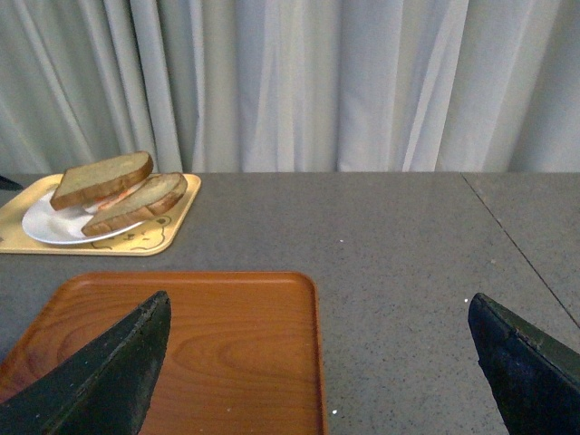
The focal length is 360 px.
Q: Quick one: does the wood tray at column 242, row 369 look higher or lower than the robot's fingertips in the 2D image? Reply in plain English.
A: In the 2D image, the wood tray at column 242, row 369 appears lower than the robot's fingertips.
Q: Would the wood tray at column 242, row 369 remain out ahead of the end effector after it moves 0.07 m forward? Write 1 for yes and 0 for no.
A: 1
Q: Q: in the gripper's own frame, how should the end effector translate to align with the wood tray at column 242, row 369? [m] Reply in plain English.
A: 0.054 m to the left and 0.224 m down in the end effector's frame.
